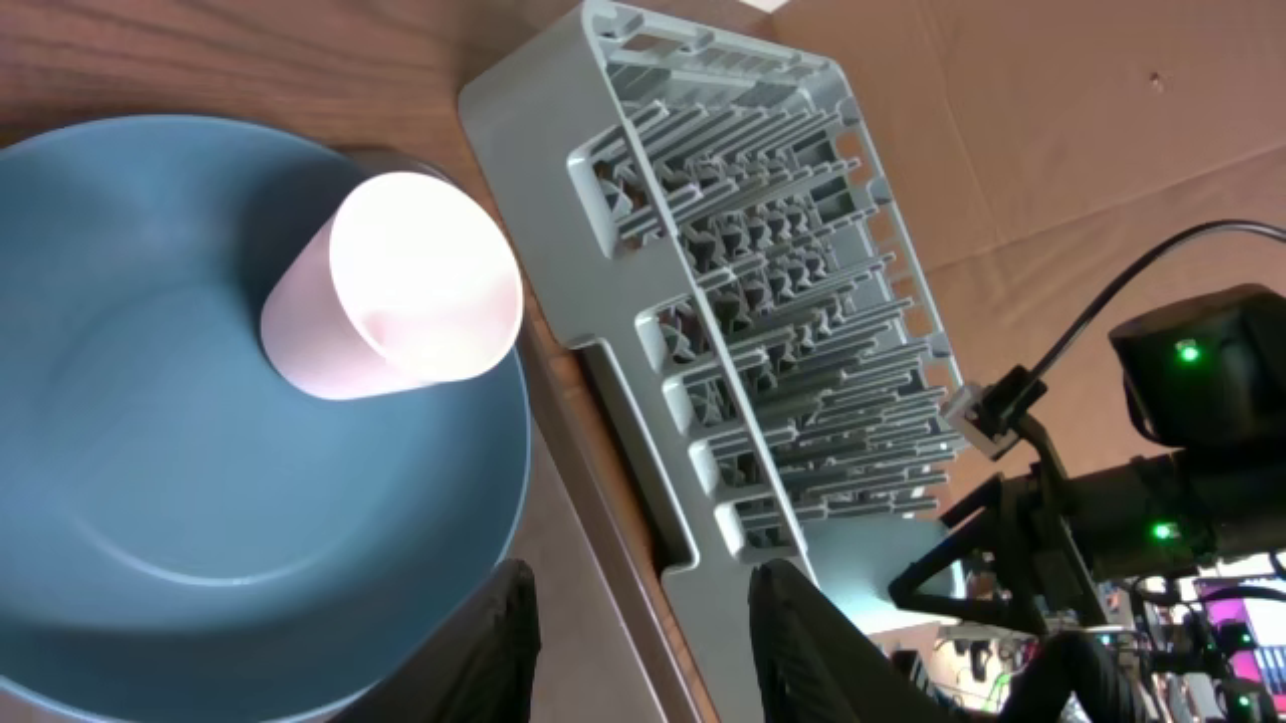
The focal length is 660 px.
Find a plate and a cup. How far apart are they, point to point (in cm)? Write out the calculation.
Plate: pixel (256, 529), depth ≈ 24.3 cm
Cup: pixel (435, 294), depth ≈ 25.7 cm
Difference across the image ≈ 10.9 cm
Depth difference = 25.7 - 24.3 = 1.4 cm
Distance = √(difference across the image² + depth difference²) = √(10.9² + 1.4²) = 11.0 cm
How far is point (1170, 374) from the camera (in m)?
0.31
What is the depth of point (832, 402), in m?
0.65
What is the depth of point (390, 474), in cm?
28.7
